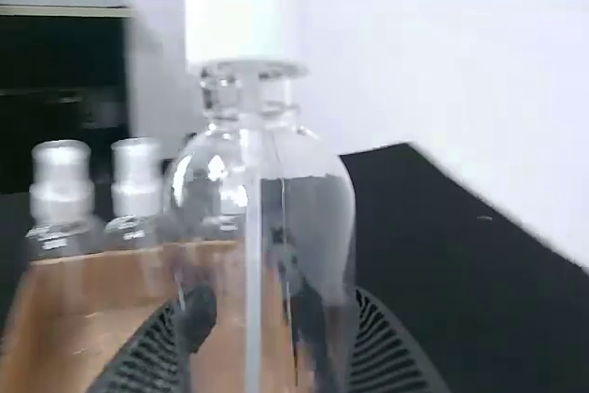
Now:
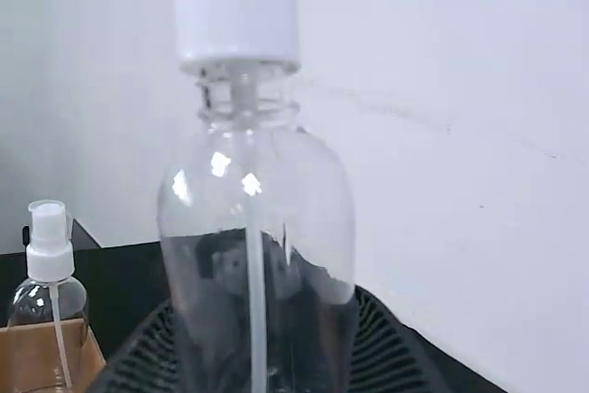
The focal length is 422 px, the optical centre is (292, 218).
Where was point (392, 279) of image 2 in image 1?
[558, 215]
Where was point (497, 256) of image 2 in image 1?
out of view
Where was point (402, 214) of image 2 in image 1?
[585, 142]
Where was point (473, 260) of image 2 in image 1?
out of view
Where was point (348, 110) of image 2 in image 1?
[531, 13]
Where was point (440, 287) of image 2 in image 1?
out of view
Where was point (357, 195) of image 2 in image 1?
[529, 117]
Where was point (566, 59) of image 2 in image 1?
out of view
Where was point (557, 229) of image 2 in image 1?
out of view
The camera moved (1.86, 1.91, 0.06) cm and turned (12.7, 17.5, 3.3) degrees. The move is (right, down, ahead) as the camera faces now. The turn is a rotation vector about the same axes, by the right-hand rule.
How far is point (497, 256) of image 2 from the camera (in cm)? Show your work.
In image 1: out of view, so can't triangulate
Depth ≈ 43.2 cm
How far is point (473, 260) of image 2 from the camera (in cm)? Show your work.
In image 1: out of view, so can't triangulate
Depth ≈ 44.9 cm
